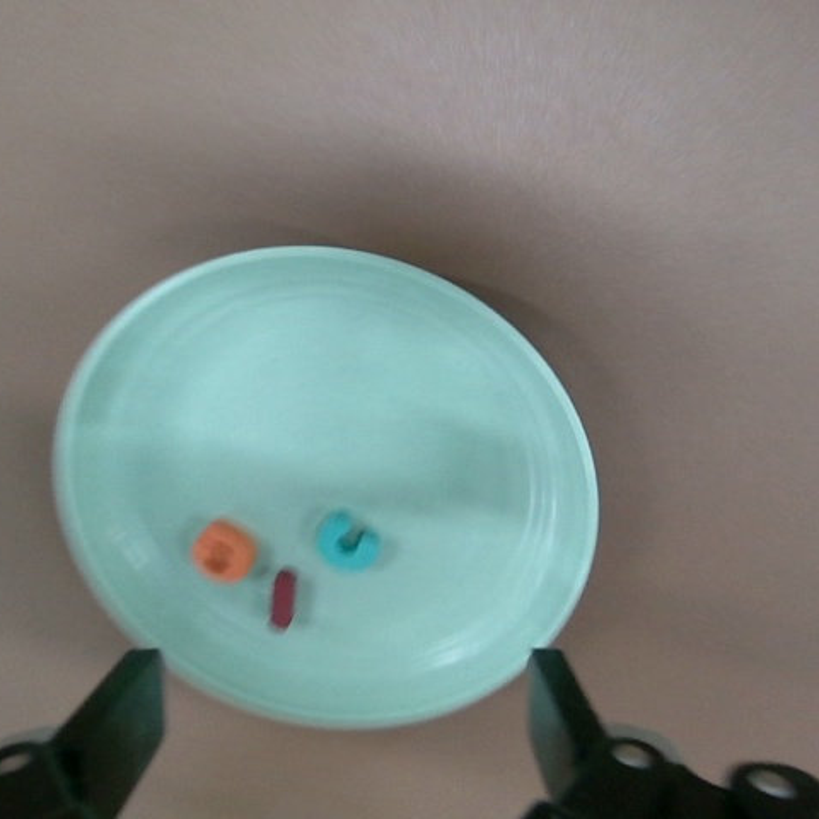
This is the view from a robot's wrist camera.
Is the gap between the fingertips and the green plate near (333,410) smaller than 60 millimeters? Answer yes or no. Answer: no
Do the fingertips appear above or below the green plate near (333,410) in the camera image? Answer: below
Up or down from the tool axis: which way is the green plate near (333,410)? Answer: up
